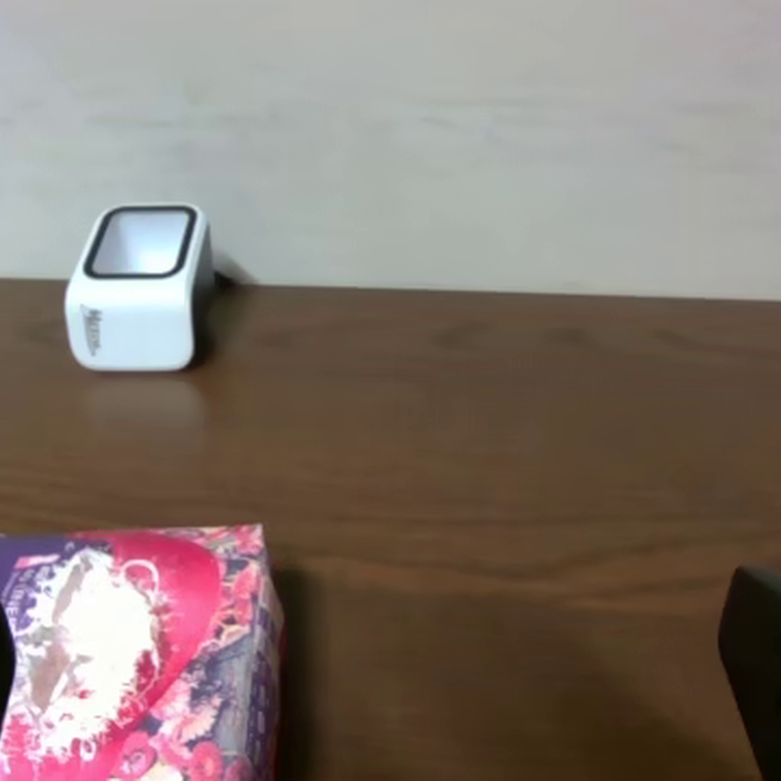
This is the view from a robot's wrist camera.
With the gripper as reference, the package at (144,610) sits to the left.
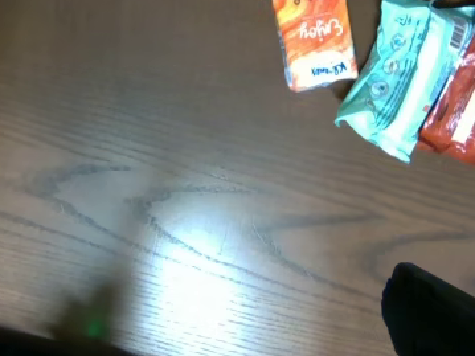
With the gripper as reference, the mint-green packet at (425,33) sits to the right.
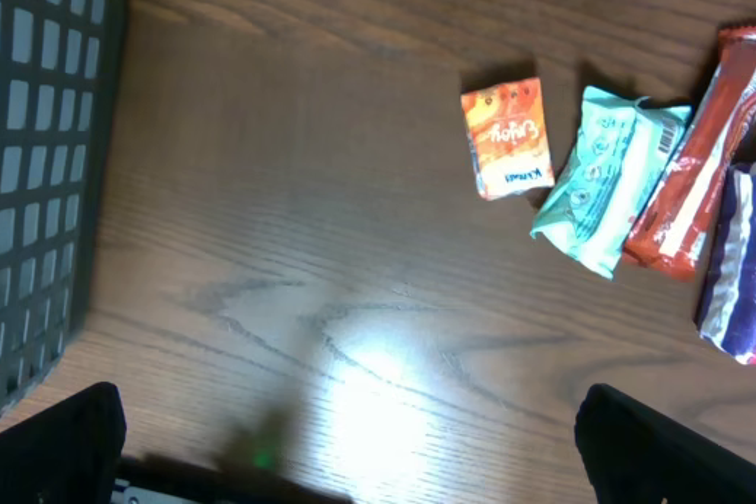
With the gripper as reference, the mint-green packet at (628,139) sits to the right.
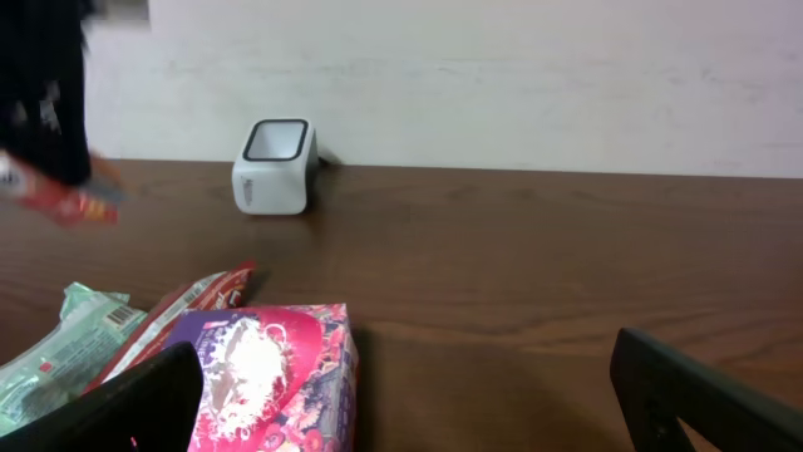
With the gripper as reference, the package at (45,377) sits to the left.
